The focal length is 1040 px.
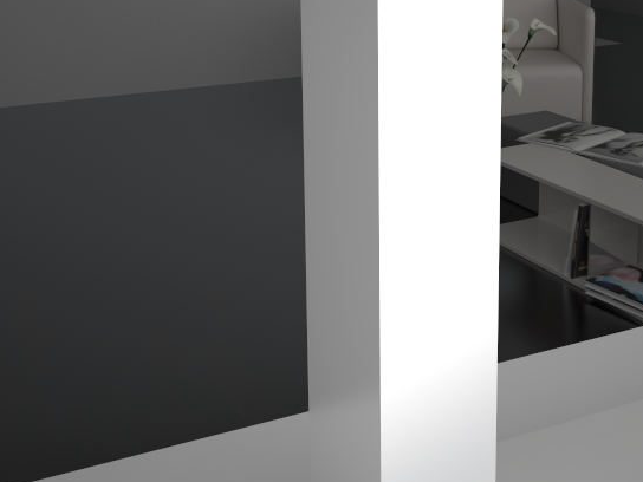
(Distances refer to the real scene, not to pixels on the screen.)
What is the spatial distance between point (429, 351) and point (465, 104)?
15 centimetres

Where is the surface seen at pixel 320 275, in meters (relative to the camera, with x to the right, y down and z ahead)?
(0.00, 0.02, 0.69)

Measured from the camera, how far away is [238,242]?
3.89 meters

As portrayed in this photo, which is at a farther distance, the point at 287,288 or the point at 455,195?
the point at 287,288

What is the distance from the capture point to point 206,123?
5591mm

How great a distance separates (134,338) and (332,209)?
2605mm

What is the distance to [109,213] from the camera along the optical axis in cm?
424

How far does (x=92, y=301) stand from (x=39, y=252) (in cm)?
53

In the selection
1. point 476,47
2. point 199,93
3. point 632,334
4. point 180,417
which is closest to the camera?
point 476,47

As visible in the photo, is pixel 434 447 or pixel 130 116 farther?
pixel 130 116

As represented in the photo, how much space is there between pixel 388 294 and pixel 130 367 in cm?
248

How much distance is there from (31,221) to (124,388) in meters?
1.48

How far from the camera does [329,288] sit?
0.68 metres

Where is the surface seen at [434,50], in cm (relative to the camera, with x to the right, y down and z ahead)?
(6, -11, 57)

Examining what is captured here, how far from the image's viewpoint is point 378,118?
57 cm

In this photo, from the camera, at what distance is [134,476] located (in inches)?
35.8

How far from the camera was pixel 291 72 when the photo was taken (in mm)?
6687

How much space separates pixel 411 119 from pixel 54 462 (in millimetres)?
2187

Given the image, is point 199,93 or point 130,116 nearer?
point 130,116

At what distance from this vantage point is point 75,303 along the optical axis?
135 inches

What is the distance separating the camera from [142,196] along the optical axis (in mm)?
4430

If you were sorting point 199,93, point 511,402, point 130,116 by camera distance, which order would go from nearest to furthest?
point 511,402 < point 130,116 < point 199,93

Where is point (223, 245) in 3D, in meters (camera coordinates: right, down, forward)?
(-0.35, 0.01, 3.88)
